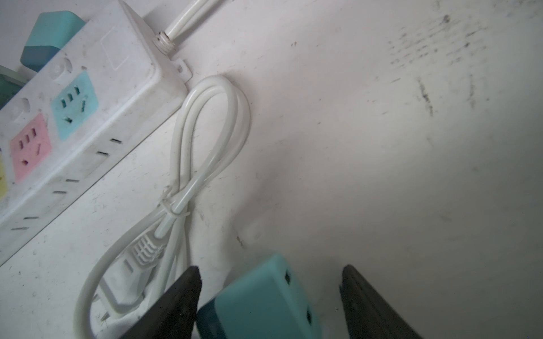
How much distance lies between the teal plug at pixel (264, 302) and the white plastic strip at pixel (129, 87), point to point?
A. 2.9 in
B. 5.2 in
B.
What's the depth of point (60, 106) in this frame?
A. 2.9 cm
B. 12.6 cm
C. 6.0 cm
B.
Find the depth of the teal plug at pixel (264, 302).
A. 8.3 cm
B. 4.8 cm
A.
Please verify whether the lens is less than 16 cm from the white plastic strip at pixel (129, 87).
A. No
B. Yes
B.
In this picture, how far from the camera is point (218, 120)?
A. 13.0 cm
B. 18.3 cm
A.
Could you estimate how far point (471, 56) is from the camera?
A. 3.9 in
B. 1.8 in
A.
